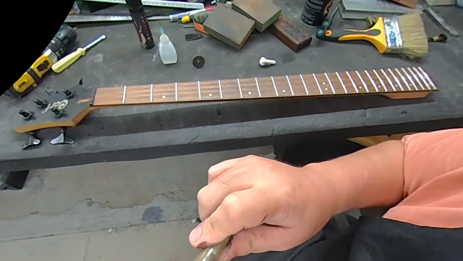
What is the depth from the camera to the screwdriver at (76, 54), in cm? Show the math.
Edge pixels: (53, 71), (105, 35)
Physical size across the line of sight ≈ 14.2 cm
Size in pixels = sqrt((105 - 53)^2 + (71 - 35)^2) = 63 px
Focal length ≈ 230 px
Distance = focal length * physical size / size in pixels = 230 * 14.2 / 63 = 51.8 cm
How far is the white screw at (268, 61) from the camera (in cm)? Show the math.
Edge pixels: (259, 59), (275, 64)
Physical size across the line of sight ≈ 3.7 cm
Size in pixels = sqrt((275 - 259)^2 + (64 - 59)^2) = 17 px
Distance = focal length * physical size / size in pixels = 230 * 3.7 / 17 = 50.1 cm
